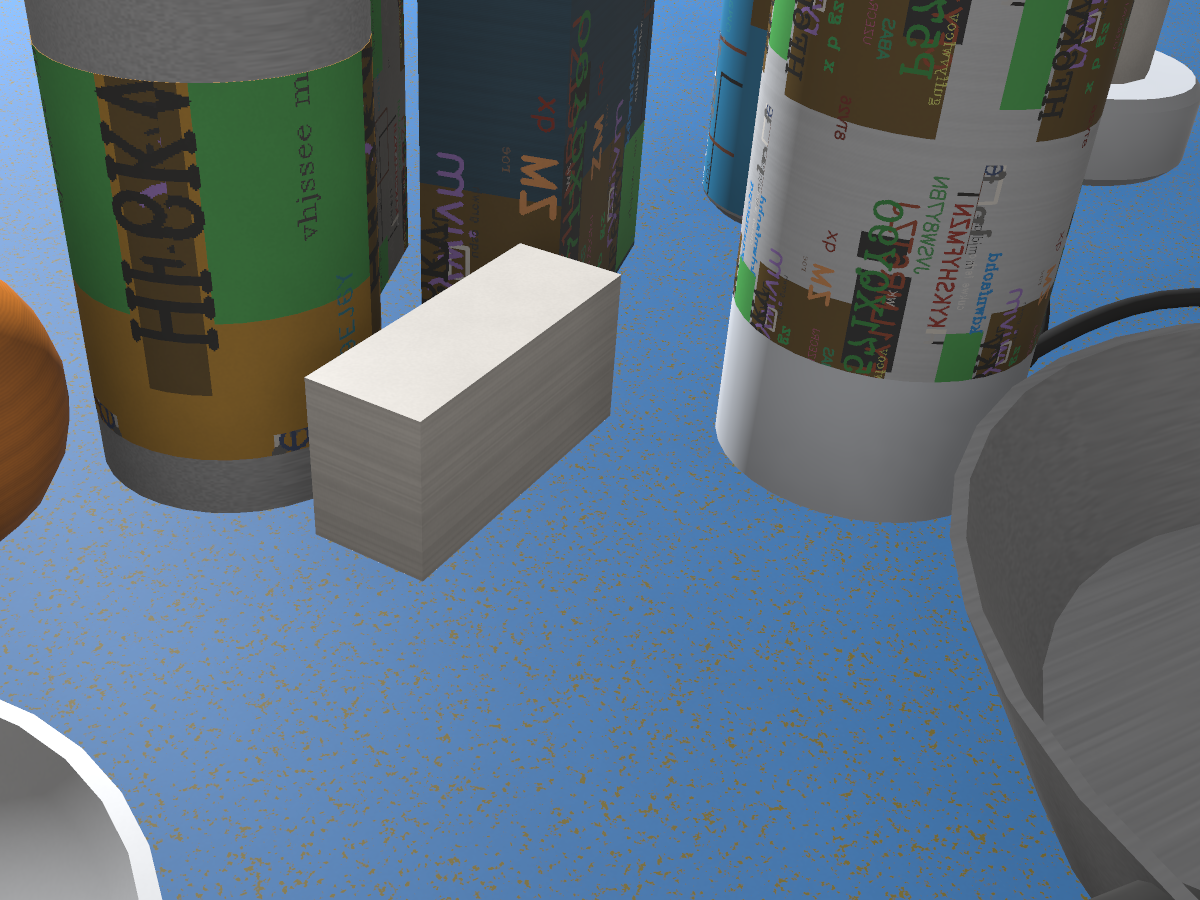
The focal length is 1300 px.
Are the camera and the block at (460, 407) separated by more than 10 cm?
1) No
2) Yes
2
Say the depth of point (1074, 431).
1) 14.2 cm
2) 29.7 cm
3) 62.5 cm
2
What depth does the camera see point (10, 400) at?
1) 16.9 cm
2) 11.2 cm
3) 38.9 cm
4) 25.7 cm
4
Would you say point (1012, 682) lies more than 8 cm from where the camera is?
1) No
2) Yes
2
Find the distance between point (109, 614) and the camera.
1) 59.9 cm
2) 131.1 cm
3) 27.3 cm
3
